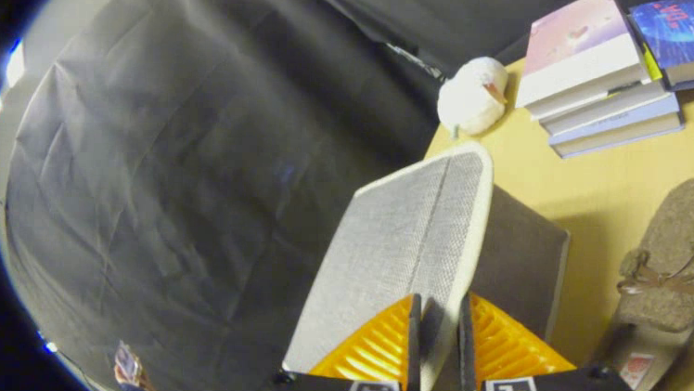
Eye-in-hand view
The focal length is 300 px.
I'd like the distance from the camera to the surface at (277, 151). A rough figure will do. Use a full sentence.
From the lens, the surface at (277, 151) is about 74 cm away.
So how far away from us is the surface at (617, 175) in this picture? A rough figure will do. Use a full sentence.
The depth of the surface at (617, 175) is 22 cm.
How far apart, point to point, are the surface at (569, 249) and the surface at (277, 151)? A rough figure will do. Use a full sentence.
The real-world distance between the surface at (569, 249) and the surface at (277, 151) is approximately 66 cm.
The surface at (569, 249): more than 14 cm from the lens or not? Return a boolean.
true
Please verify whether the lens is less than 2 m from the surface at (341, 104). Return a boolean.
true
